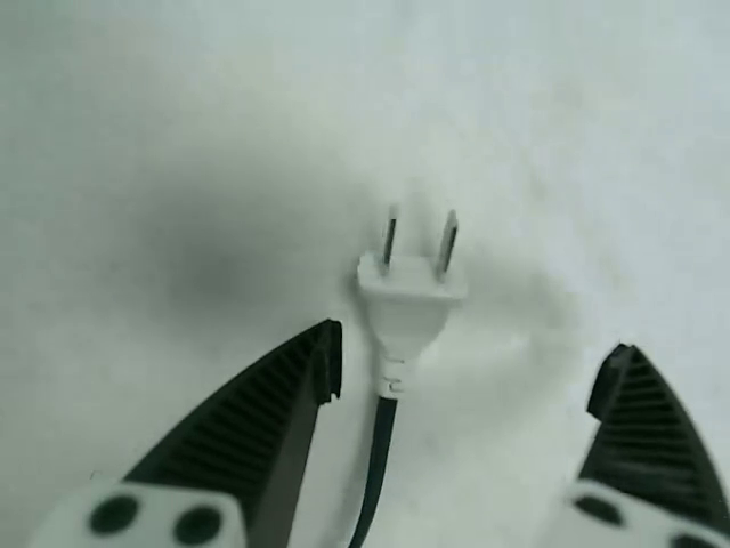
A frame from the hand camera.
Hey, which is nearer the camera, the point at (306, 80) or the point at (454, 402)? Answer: The nearer one is the point at (306, 80).
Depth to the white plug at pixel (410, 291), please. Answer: 13.2 cm from the camera.
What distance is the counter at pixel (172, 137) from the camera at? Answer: Somewhere near 12.7 cm.
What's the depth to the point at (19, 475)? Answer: About 18.9 cm.
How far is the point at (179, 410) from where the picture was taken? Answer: About 16.4 cm from the camera.
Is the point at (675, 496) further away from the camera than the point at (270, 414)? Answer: No
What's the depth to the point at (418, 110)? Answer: Its depth is about 11.4 cm.
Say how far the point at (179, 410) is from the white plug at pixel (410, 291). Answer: Approximately 8.6 cm.
